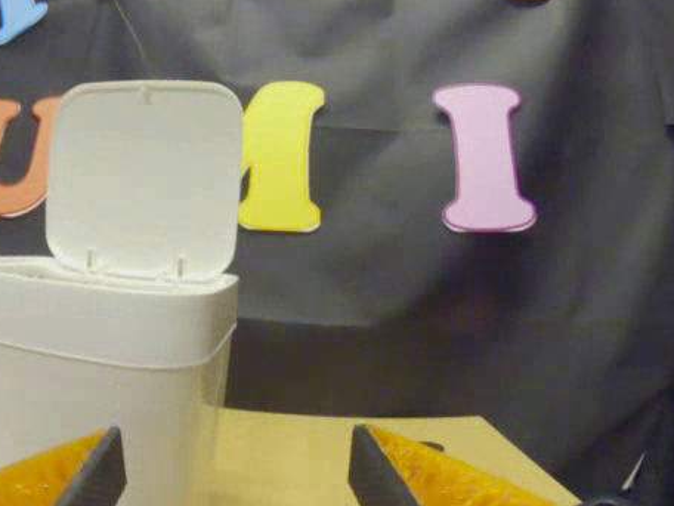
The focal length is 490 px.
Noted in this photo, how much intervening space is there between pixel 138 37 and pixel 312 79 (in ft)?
1.28

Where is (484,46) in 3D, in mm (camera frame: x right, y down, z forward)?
(296, -427, 783)

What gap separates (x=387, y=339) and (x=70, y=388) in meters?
0.60

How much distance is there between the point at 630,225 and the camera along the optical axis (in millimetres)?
724

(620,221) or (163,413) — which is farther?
(620,221)

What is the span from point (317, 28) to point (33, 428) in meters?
0.87

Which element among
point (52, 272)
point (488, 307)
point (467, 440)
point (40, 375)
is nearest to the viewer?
point (40, 375)

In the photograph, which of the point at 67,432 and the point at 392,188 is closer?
the point at 67,432

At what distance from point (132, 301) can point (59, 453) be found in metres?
0.12

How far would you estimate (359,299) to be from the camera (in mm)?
772

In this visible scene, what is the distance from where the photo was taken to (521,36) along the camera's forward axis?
2.504ft

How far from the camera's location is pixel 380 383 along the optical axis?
2.535 feet

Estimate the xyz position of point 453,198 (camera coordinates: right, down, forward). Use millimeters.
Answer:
(197, -99, 769)

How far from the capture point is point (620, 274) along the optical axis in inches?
28.64

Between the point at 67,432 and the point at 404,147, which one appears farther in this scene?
the point at 404,147

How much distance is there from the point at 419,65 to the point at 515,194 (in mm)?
318

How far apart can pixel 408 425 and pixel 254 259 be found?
41.1 centimetres

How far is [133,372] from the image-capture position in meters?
0.23

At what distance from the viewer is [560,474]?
2.410 ft

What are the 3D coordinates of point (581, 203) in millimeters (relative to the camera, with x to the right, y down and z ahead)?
(433, -89, 743)

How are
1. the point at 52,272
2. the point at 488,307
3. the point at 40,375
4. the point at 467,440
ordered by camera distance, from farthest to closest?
1. the point at 488,307
2. the point at 467,440
3. the point at 52,272
4. the point at 40,375

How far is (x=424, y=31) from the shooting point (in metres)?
0.81

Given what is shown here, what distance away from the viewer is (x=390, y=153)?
30.98 inches
